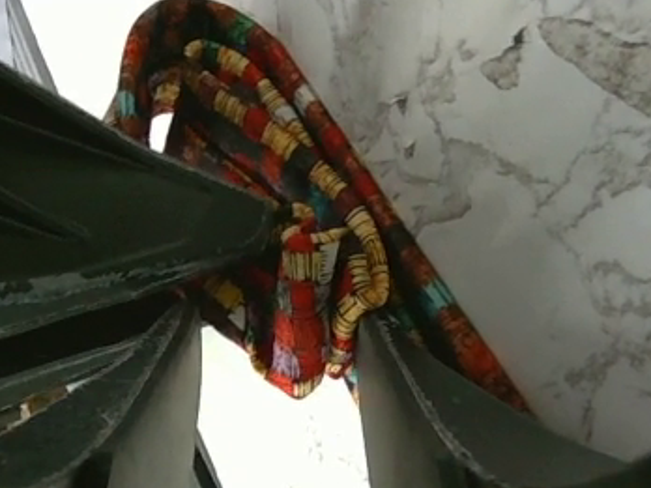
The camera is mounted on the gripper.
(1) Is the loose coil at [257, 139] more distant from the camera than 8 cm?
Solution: Yes
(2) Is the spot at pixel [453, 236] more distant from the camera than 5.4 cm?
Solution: Yes
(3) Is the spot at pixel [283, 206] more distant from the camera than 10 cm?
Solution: Yes
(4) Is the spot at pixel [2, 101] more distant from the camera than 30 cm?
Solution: No
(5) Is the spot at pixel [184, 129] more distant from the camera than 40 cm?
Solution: No
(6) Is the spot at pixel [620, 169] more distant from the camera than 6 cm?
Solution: Yes
